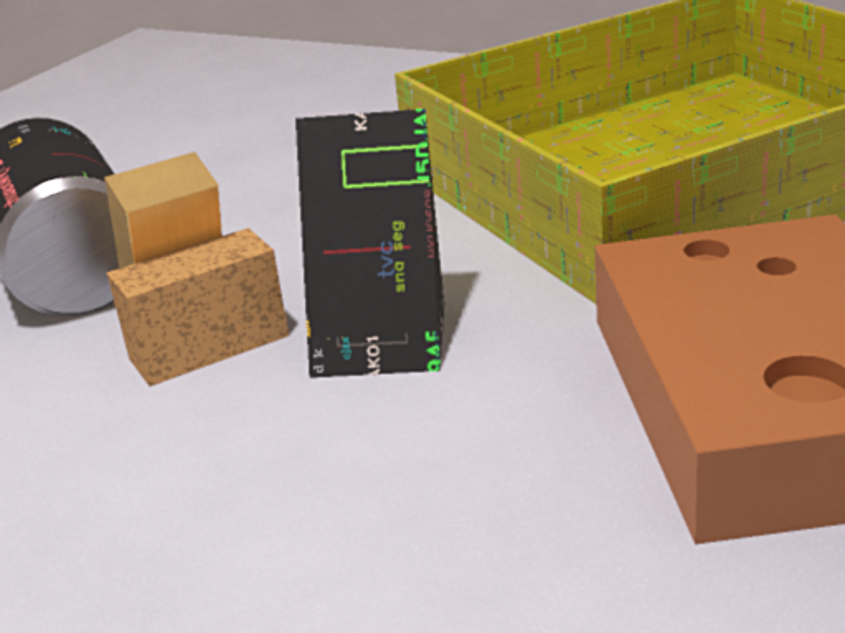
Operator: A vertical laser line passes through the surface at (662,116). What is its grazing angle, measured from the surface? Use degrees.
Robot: 90
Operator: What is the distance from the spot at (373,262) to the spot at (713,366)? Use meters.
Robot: 0.165
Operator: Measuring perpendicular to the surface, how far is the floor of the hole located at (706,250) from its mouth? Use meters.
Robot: 0.008
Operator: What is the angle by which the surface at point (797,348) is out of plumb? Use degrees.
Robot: 88
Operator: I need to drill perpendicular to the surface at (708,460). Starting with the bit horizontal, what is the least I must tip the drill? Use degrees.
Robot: 1
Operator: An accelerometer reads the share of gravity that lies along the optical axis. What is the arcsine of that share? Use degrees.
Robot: 30
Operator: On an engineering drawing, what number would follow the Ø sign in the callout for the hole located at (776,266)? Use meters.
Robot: 0.016
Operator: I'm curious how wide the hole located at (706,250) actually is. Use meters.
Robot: 0.020
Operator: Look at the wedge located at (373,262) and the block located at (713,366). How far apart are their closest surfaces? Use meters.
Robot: 0.072
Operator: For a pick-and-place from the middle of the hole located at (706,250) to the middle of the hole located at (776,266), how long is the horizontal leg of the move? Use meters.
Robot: 0.032
